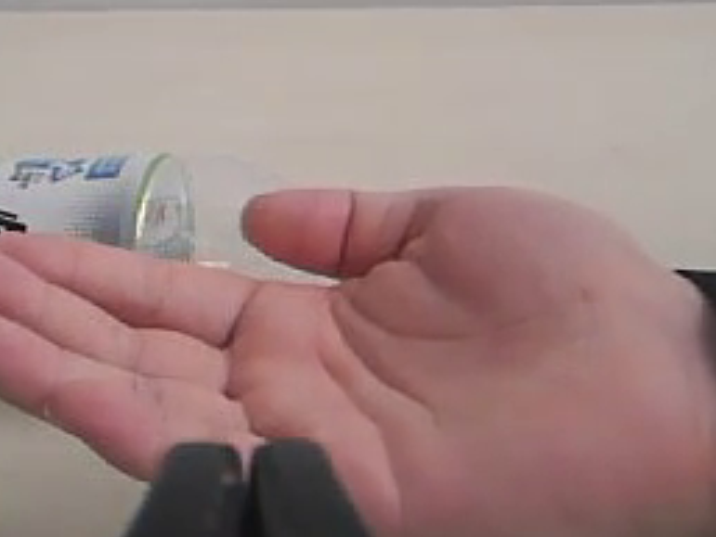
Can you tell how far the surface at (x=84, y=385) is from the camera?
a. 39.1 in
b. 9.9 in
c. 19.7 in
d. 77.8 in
b
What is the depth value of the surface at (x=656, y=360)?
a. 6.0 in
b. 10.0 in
b
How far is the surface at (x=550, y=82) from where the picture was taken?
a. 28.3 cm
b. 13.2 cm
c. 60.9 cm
c
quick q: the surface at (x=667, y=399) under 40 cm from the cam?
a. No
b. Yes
b
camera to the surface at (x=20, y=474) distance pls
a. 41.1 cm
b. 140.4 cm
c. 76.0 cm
a
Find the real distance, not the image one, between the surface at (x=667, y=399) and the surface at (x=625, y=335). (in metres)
0.013 m
